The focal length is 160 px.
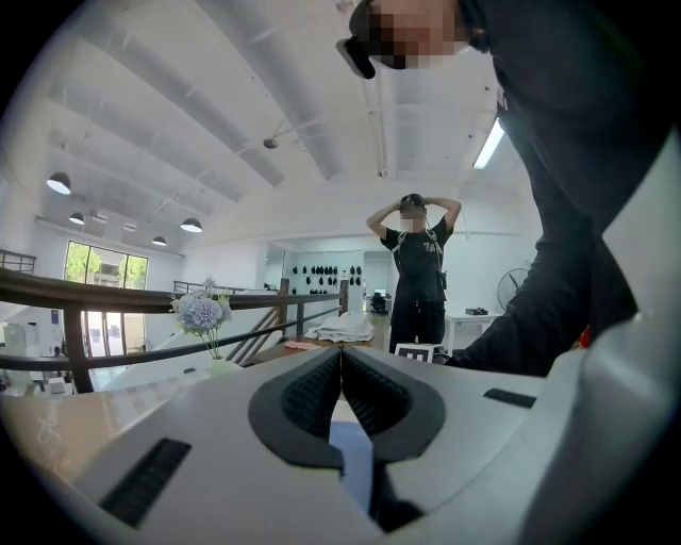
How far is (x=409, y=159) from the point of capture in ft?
8.304

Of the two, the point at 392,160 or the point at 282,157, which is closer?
the point at 392,160

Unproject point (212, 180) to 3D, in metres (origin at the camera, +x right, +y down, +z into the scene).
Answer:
(-3.072, -2.145, 2.964)

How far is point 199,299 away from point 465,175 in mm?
3993

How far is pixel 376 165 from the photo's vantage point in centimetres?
266.0

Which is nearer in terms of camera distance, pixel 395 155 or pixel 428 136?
pixel 428 136

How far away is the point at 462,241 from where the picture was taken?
2493 millimetres

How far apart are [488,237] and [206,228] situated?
7.376 metres

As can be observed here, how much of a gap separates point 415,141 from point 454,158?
85.7 centimetres

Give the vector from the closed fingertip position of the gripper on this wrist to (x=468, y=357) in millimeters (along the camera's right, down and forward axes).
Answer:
(178, 74, 69)

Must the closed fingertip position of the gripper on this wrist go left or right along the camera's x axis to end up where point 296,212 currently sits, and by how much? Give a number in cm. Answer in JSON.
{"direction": "left", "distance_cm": 99.3}

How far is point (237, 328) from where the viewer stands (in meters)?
2.189

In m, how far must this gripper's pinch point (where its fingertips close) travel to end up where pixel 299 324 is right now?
1.375

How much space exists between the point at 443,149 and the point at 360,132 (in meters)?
1.462

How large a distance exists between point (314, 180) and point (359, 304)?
3.373 metres

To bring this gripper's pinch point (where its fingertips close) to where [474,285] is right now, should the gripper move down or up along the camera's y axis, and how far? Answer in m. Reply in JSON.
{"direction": "down", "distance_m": 0.234}

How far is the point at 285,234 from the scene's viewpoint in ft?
11.306

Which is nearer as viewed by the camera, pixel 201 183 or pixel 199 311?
pixel 199 311

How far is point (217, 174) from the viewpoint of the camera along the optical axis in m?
2.940

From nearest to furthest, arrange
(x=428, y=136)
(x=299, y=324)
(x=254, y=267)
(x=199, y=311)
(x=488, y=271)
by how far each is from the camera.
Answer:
1. (x=199, y=311)
2. (x=299, y=324)
3. (x=428, y=136)
4. (x=488, y=271)
5. (x=254, y=267)

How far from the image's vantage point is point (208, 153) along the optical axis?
7.535 feet

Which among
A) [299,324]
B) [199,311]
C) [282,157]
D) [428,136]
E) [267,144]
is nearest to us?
[199,311]

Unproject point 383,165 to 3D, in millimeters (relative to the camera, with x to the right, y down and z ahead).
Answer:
(800, -1927, 2621)

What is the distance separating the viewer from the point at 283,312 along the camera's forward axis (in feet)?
10.565

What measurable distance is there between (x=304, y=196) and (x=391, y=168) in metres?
1.932

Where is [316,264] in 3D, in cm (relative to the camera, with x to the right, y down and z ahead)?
(-73.4, -15.7, 492.8)

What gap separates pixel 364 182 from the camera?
3113 mm
